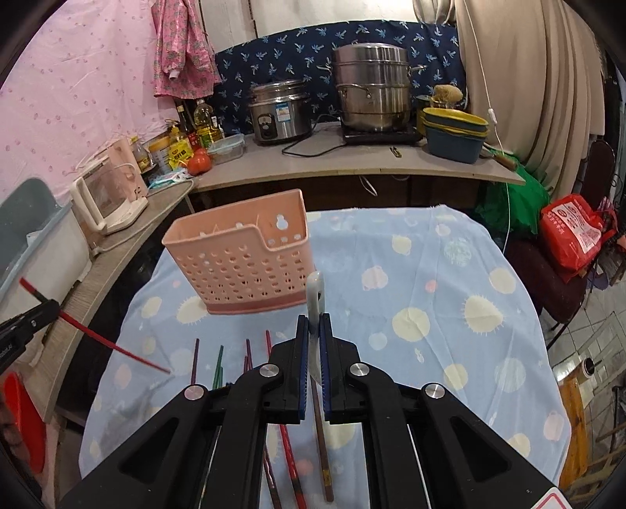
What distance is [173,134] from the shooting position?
76.6cm

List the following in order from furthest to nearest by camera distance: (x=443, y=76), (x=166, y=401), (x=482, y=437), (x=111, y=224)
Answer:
(x=443, y=76)
(x=111, y=224)
(x=166, y=401)
(x=482, y=437)

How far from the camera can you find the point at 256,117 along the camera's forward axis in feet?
2.646

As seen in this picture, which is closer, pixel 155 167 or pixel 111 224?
pixel 111 224

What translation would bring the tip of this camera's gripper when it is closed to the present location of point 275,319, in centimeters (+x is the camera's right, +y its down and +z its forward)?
(-5.7, 4.3, 20.7)

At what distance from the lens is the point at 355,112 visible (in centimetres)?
69.7

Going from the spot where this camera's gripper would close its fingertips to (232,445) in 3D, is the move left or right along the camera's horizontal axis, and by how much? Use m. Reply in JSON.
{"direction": "left", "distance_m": 0.021}

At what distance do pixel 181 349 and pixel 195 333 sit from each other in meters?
0.034

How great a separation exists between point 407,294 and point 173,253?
0.324 metres

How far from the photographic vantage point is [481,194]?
0.708m

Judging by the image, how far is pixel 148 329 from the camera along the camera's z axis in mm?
345

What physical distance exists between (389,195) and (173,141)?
0.875 metres

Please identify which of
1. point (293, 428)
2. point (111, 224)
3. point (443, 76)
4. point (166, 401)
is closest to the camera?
point (293, 428)

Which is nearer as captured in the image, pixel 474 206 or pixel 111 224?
pixel 111 224

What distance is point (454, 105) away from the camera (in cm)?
67.1

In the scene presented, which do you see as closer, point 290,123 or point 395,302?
point 395,302

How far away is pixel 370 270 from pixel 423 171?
1.308ft

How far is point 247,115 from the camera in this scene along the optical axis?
1.076 m

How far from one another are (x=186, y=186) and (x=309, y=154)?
407 millimetres

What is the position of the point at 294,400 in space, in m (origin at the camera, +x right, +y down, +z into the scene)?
(-0.006, 0.042, 0.066)

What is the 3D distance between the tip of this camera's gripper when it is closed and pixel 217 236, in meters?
0.181

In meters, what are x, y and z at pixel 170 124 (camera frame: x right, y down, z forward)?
(-0.708, -0.681, 0.889)

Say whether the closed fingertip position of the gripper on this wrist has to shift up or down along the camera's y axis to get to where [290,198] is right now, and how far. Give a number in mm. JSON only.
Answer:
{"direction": "up", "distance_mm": 119}

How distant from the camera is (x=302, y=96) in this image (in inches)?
30.85

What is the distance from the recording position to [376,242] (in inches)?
15.71

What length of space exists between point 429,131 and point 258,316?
2.305ft

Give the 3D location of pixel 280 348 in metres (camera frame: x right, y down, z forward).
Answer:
(-0.014, 0.034, 0.092)
